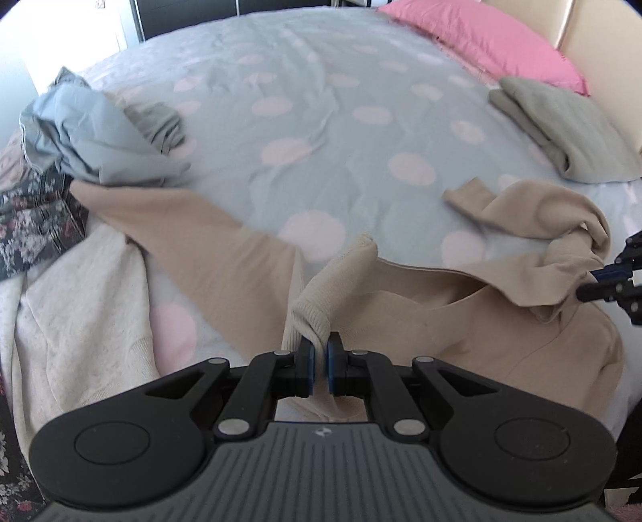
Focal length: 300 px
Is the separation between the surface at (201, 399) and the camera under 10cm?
yep
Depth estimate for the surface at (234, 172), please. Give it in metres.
0.368m
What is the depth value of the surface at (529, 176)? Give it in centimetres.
41.0cm
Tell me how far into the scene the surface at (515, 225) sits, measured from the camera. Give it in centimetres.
32.4cm
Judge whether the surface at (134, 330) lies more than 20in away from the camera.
nope
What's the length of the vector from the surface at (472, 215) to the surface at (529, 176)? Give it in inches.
8.4in
